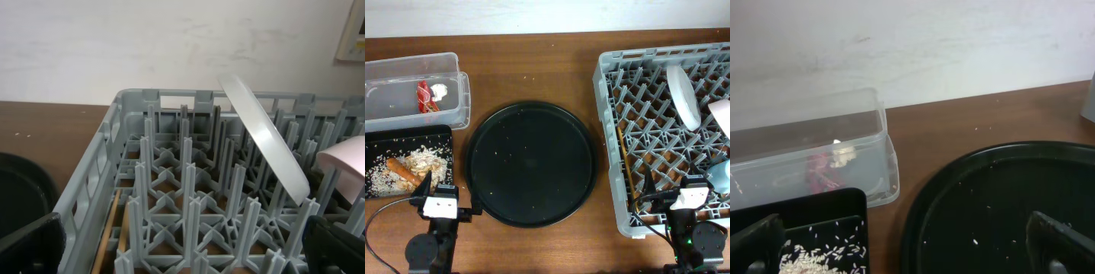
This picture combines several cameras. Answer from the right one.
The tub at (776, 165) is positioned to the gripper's left.
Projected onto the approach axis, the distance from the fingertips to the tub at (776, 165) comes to 17.1 centimeters.
